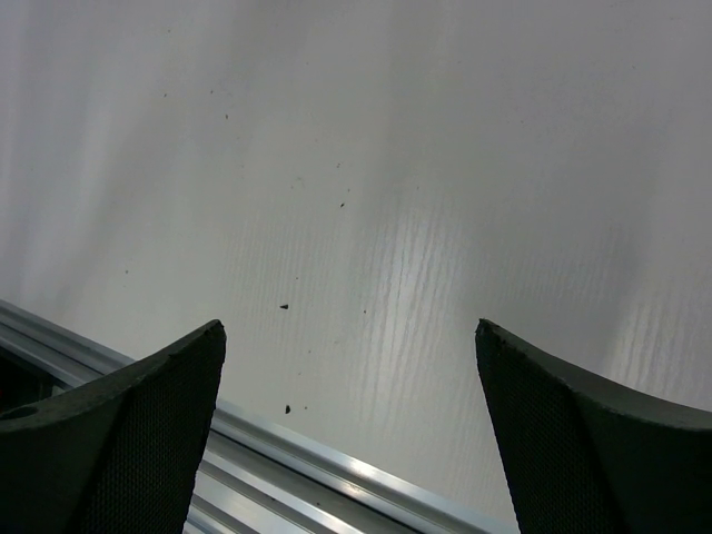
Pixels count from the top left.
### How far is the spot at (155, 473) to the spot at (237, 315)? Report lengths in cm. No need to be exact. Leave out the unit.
22

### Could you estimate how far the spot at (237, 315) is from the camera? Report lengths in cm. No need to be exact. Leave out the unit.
31

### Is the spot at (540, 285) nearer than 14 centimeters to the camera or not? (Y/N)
N.

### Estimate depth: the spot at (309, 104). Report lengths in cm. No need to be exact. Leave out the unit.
28

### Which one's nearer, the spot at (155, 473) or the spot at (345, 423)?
spot at (155, 473)

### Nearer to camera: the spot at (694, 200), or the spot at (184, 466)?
spot at (184, 466)

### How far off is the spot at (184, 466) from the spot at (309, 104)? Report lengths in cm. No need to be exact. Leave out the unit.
23

